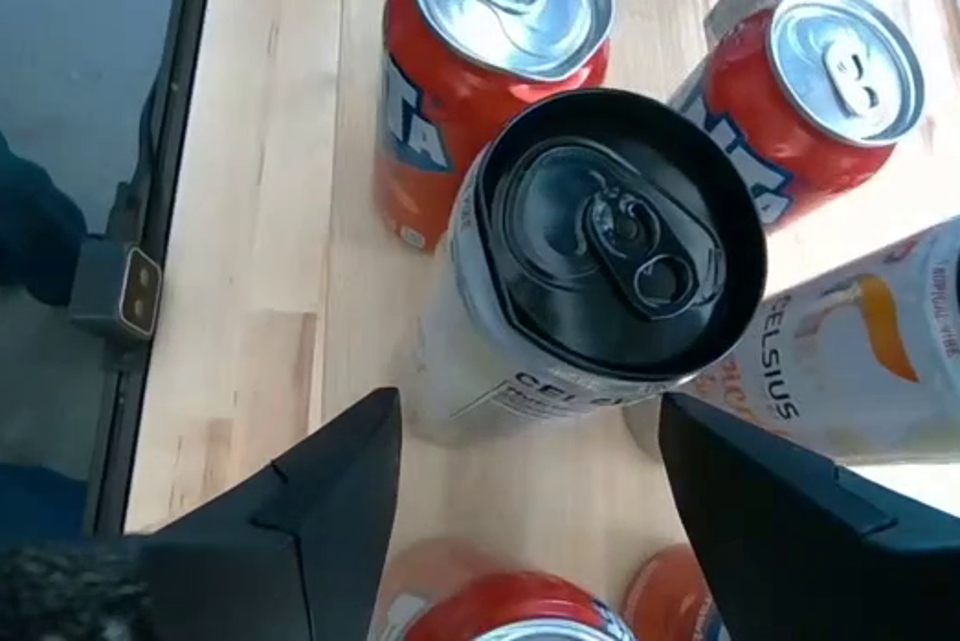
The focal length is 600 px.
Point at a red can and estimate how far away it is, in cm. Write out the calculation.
Location: (803, 92)
Opposite edges: (748, 16), (869, 176)
Size in pixels = √((869 - 748)² + (176 - 16)²) = 201 px
Real size ≈ 6.1 cm
Depth = focal length · real size / size in pixels = 600 · 6.1 / 201 = 18.2 cm
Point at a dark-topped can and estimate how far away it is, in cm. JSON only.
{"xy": [599, 283], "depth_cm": 10.0}
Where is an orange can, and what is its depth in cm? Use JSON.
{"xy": [669, 610], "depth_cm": 20.4}
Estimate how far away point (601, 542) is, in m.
0.243
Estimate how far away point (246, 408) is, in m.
0.361
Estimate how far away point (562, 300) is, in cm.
10.0
